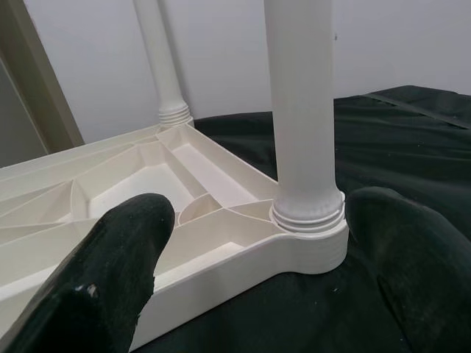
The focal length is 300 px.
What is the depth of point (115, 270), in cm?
6.4
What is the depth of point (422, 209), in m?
0.075
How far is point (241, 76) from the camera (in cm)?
52.1
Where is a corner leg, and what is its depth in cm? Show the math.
Pixel: (302, 110)
Edge pixels: (273, 117), (332, 114)
Apparent size = sqrt((332 - 273)^2 + (117 - 114)^2) = 59 px
Real size: about 3.7 cm
Distance = focal length * real size / apparent size = 300 * 3.7 / 59 = 18.8 cm
